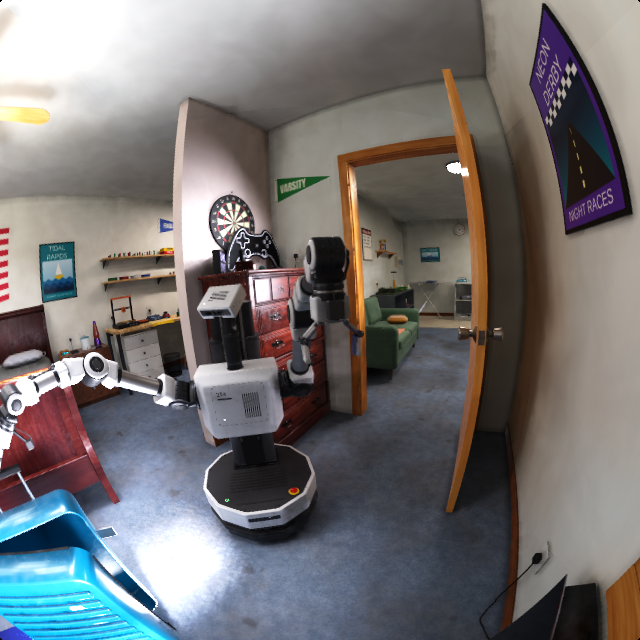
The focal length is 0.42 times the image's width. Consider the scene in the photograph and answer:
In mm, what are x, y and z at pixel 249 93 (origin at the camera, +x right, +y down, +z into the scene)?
(-521, -1672, 1470)

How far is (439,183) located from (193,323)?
363.7cm

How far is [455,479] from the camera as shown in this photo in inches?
38.56

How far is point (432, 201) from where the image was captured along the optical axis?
171.11 inches

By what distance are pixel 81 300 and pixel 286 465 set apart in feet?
10.55

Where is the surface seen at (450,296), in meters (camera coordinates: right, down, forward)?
(3.250, -0.585, 6.225)

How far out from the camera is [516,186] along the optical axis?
1.28 meters

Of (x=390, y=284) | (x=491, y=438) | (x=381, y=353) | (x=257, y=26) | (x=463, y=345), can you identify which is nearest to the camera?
(x=257, y=26)

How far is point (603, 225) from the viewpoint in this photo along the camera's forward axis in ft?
1.28

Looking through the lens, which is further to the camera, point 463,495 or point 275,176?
point 275,176

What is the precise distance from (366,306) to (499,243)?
2.25m

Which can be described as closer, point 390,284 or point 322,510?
point 322,510

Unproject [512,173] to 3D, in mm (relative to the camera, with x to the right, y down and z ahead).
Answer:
(1246, -948, 1269)

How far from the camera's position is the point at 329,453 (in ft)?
5.53

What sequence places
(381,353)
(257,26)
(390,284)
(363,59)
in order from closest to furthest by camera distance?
(257,26)
(363,59)
(381,353)
(390,284)

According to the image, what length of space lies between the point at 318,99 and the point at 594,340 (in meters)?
2.29

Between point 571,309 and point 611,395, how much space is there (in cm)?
41.5

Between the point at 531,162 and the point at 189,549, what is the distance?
2.48 m

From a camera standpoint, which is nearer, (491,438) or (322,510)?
(322,510)

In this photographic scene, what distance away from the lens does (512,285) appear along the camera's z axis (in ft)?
4.69

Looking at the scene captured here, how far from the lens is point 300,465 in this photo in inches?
48.38

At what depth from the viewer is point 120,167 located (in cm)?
202.6

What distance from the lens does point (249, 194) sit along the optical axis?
200.8 cm
